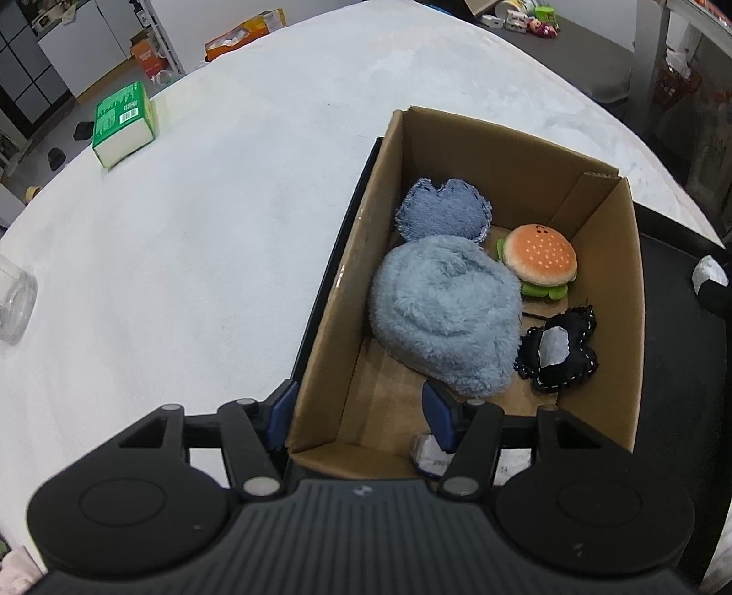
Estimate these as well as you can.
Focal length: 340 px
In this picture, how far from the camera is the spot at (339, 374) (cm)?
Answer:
Around 17.3 cm
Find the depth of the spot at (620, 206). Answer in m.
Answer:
Around 0.154 m
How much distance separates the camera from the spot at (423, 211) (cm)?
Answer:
Around 20.4 cm
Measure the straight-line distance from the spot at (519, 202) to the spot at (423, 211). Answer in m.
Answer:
Around 0.073 m
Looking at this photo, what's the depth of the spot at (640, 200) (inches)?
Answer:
Around 9.9 in
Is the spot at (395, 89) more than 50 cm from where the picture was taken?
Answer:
No
